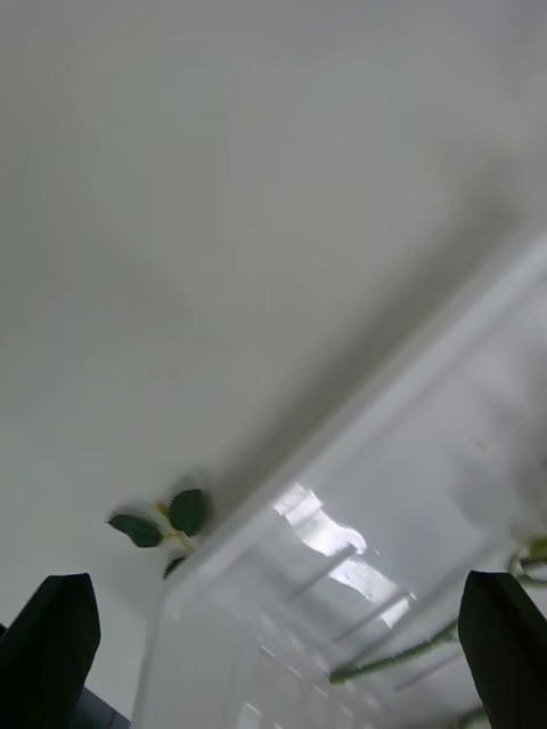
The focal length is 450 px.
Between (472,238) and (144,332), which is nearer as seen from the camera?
(472,238)

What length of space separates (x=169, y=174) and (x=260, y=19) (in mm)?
85

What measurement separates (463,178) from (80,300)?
8.91 inches

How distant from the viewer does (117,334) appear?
0.281m

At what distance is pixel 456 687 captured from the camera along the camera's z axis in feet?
0.985

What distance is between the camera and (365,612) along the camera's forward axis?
29.8cm

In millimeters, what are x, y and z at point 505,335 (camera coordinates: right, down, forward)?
(118, -15, 220)

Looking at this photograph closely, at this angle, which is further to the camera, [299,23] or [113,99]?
[113,99]

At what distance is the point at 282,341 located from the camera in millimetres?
261

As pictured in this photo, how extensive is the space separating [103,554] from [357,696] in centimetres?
21.7

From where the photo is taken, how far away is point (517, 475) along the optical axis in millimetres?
245

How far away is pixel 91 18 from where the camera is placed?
225 millimetres

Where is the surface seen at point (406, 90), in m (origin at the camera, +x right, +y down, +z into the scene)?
(0.065, -0.130, 0.208)

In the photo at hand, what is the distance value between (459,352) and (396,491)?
0.297 ft

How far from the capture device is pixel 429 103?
208 millimetres

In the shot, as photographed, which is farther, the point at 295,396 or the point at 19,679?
the point at 295,396

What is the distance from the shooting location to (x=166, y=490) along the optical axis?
0.314 meters
